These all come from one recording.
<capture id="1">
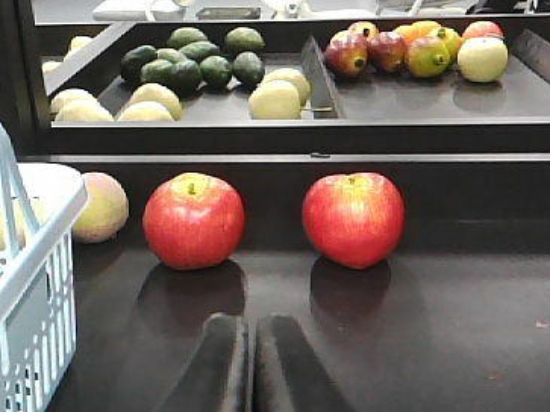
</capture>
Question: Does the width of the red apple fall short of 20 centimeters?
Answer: yes

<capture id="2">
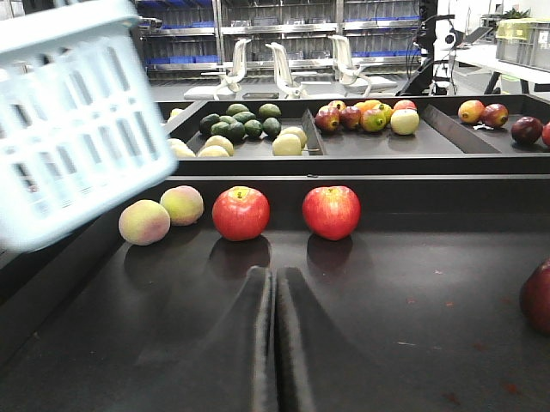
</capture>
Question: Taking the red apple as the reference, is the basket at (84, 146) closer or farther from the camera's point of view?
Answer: closer

